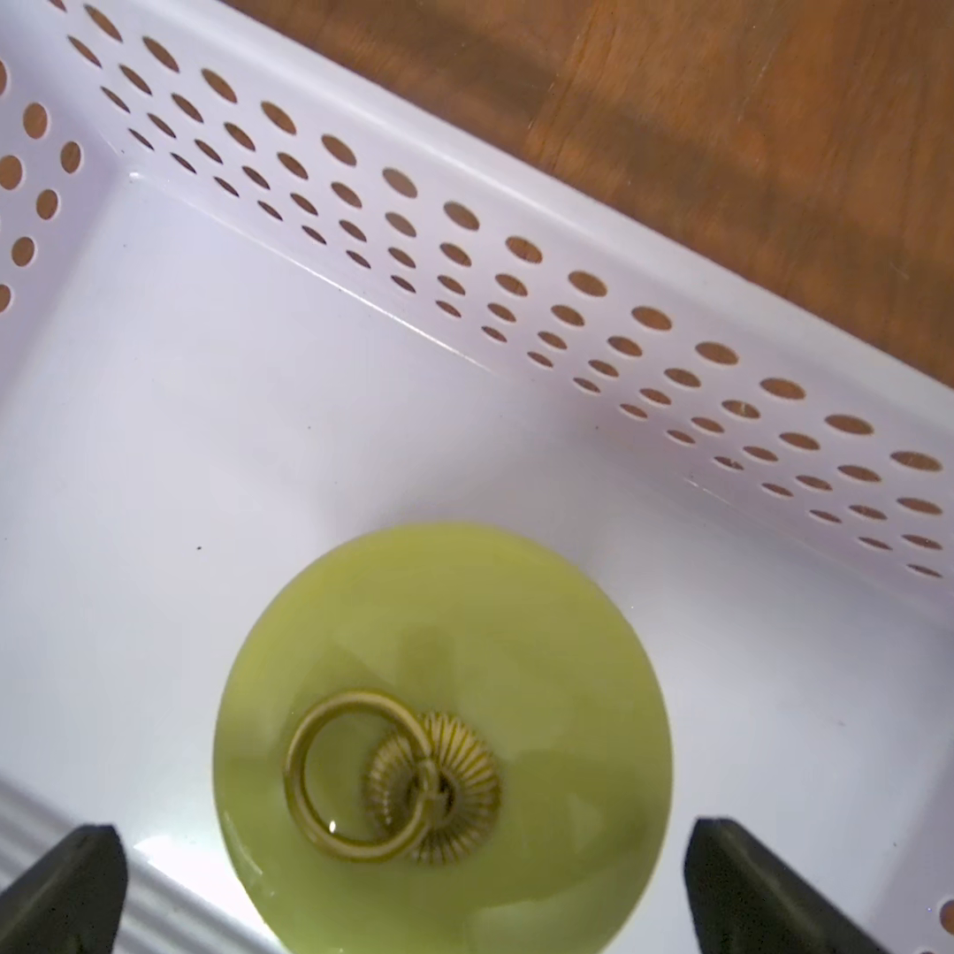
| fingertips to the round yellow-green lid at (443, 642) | 33 mm. |
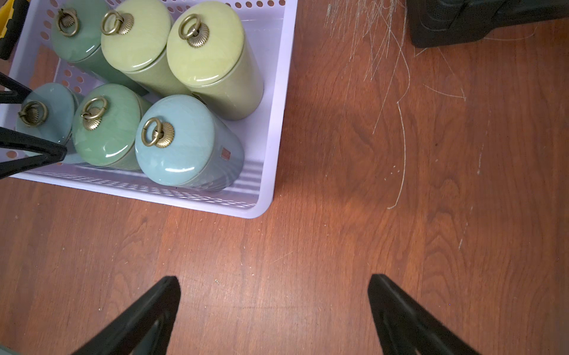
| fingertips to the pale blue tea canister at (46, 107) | 279 mm. |
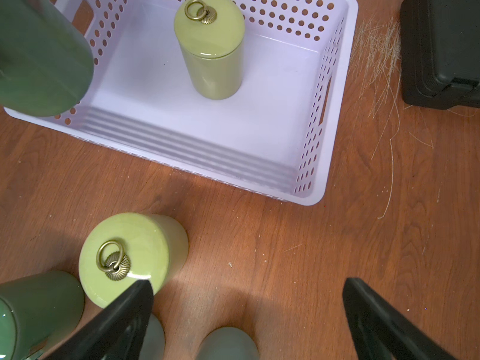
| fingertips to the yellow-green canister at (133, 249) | 127 mm. |
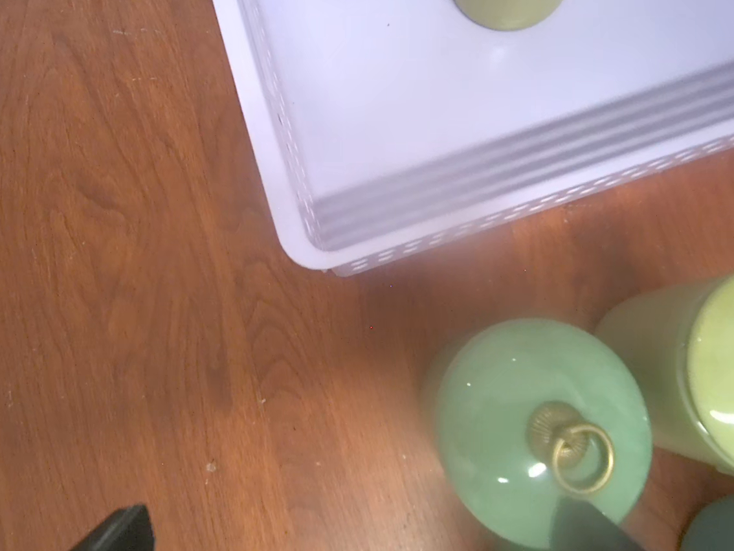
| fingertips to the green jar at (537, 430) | 86 mm. |
